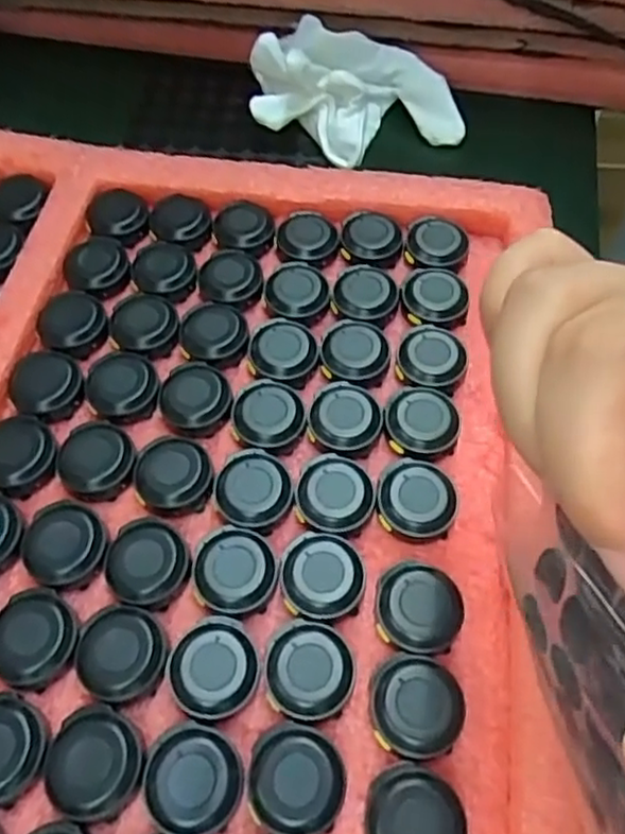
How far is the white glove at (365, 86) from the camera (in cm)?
40.4
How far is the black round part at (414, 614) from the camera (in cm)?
25.3
